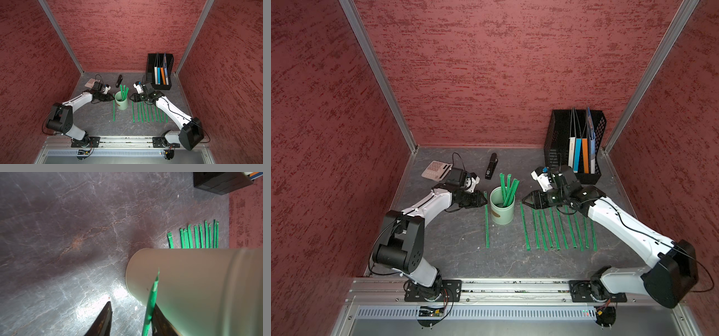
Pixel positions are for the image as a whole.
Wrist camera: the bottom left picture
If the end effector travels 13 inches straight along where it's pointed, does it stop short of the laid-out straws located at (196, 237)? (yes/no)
no
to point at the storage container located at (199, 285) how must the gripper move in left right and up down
Roughly 2.2 inches to the right and 1.2 inches up.
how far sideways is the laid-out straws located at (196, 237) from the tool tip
8.7 inches to the right, roughly.
